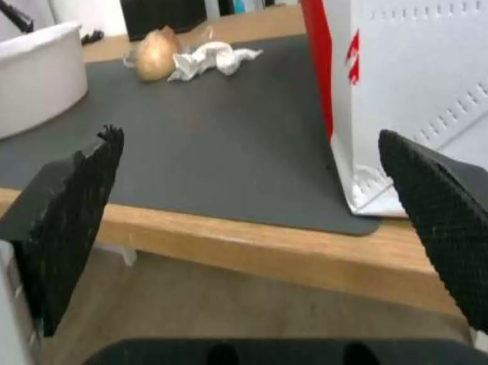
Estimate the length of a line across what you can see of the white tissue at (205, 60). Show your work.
Real span ≈ 14.2 cm
Edge pixels: (175, 65), (261, 52)
Span in the image = √((261 - 175)² + (65 - 52)²) = 87 px
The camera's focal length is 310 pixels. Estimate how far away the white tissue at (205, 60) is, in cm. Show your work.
Distance from the camera = focal length × real span / span in the image = 310 × 14.2 / 87 = 50.6 cm
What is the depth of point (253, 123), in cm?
33.4
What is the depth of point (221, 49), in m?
0.48
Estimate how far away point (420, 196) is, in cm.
9.8
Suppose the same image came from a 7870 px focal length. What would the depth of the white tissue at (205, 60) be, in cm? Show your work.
Distance from the camera = focal length × real span / span in the image = 7870 × 14.2 / 87 = 1284.5 cm
